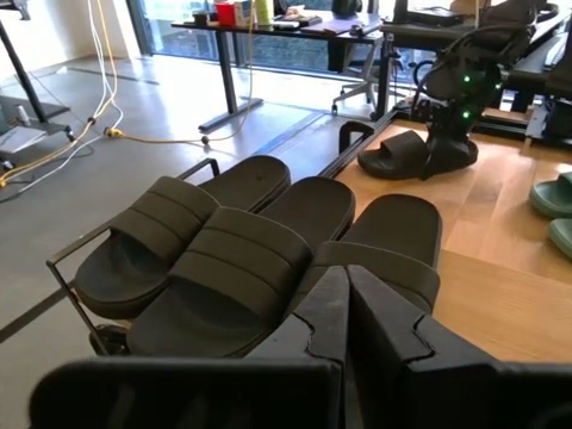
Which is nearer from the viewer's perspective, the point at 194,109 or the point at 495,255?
the point at 495,255

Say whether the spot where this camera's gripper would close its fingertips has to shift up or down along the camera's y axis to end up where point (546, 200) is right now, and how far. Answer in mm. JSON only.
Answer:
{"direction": "up", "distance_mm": 42}

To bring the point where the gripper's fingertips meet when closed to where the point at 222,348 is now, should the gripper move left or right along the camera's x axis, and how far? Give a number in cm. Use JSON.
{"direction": "left", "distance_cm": 6.0}

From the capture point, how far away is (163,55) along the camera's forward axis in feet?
16.29

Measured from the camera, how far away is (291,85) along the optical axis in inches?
143.83

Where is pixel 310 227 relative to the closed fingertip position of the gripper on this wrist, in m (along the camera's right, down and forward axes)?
(0.006, -0.009, 0.244)

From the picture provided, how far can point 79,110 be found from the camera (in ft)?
11.49

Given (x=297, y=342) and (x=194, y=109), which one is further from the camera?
(x=194, y=109)

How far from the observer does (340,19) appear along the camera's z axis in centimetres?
242.3

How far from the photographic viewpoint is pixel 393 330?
0.217 ft

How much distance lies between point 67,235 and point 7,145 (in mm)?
1154

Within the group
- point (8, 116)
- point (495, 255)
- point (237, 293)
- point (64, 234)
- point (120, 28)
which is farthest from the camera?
point (120, 28)

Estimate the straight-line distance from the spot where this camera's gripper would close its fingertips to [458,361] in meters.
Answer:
0.05

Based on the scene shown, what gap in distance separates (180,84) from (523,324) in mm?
4259

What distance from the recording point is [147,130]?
3134mm

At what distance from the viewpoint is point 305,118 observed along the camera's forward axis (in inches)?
125.08

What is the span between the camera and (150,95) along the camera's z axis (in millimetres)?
3845

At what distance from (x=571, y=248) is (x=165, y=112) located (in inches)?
133.65

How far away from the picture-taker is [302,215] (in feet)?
1.21

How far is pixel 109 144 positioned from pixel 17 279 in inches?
56.48

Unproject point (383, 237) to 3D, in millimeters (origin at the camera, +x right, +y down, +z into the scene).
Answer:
(80, 19, 312)

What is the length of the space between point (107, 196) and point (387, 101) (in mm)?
1842

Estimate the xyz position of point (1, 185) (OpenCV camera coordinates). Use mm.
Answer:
(-1803, -185, 2553)

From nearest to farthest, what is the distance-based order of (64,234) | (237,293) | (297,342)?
(297,342), (237,293), (64,234)

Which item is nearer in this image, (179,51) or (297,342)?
(297,342)

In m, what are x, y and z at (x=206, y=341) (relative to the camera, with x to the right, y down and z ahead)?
(-0.054, 0.087, 0.268)

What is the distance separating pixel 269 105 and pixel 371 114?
0.94m
